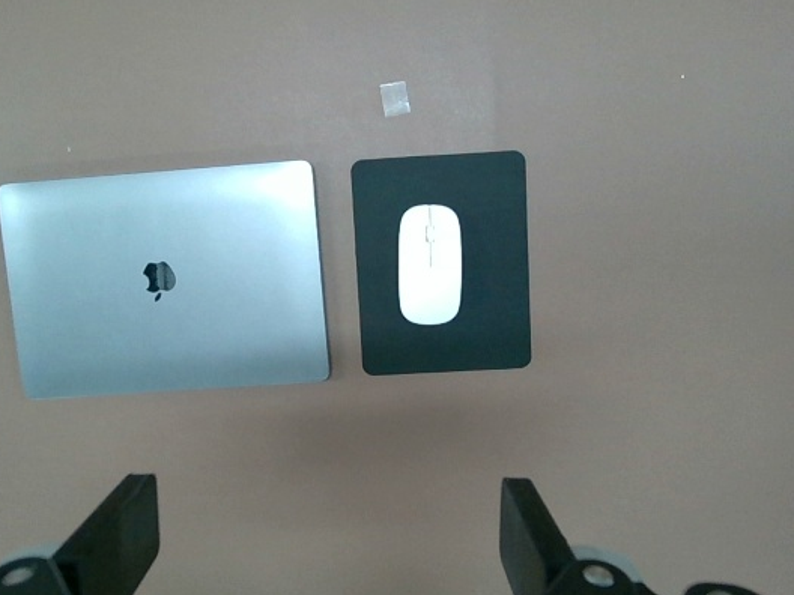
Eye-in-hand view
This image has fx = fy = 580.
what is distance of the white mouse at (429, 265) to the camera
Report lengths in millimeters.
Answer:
554 millimeters.
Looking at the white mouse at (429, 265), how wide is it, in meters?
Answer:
0.058 meters.
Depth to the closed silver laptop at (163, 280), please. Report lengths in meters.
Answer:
0.555 meters.
